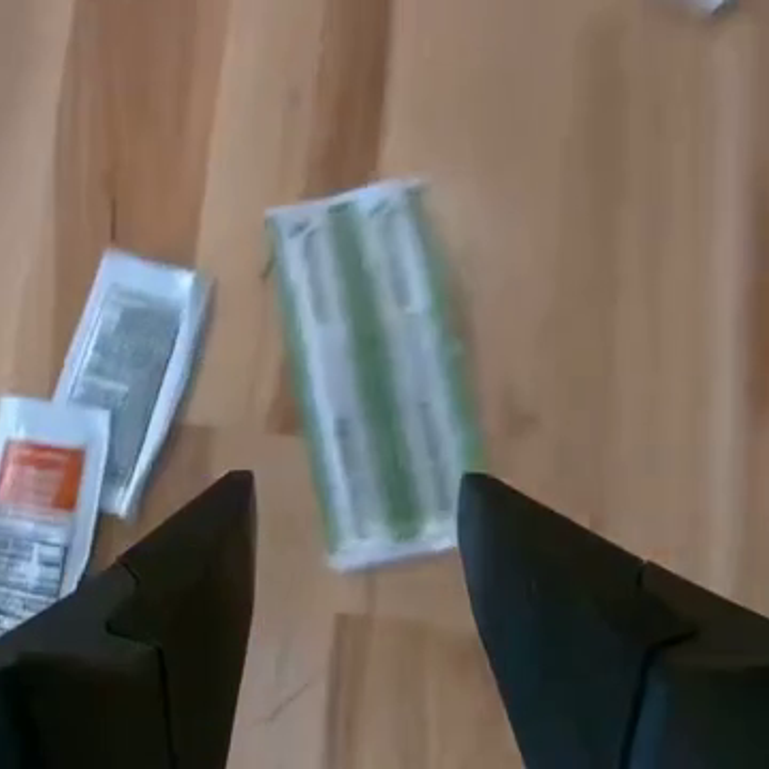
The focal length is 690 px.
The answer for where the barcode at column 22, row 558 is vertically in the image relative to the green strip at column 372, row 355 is down.
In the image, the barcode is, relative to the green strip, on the left.
